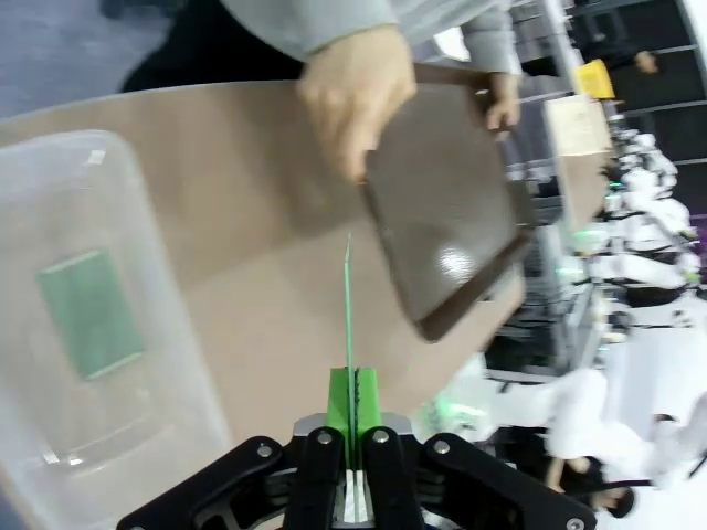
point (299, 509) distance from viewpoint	7.9 centimeters
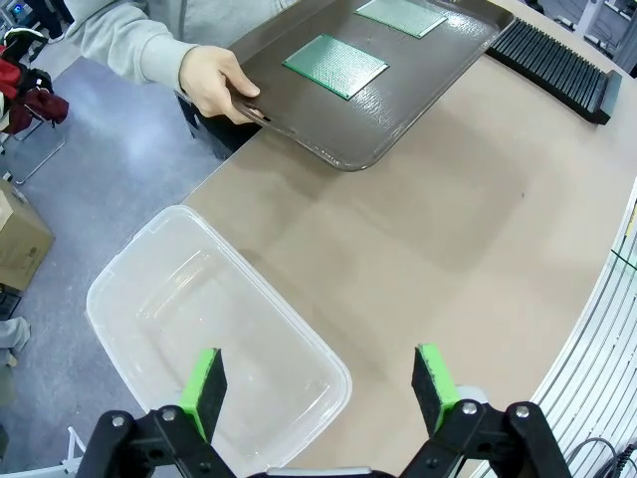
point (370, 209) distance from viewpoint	51.7 centimeters
